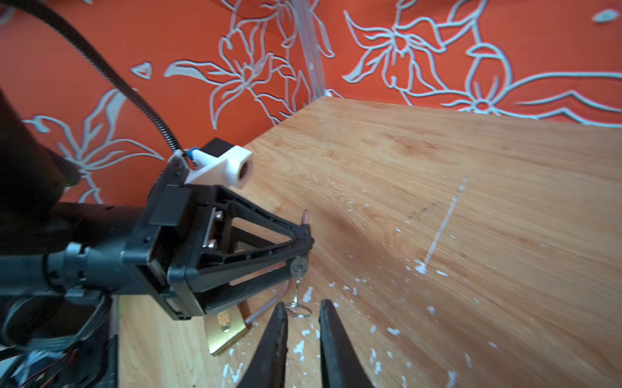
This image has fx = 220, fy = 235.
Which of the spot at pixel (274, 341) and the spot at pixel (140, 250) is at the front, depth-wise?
spot at pixel (274, 341)
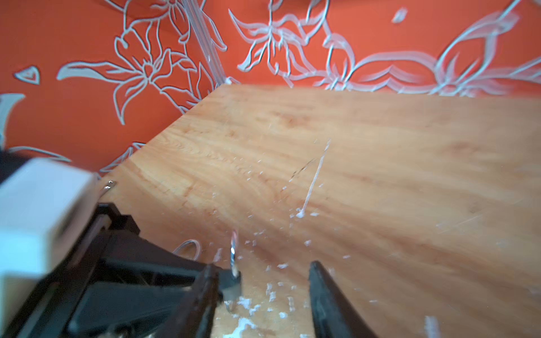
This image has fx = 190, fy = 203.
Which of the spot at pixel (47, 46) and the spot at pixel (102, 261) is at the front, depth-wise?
spot at pixel (102, 261)
